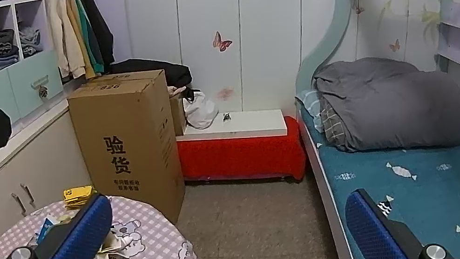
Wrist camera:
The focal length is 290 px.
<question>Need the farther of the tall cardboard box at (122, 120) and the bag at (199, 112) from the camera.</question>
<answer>The bag</answer>
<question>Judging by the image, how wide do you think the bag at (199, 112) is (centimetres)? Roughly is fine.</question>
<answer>22cm</answer>
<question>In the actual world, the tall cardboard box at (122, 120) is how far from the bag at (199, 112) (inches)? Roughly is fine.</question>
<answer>23in</answer>
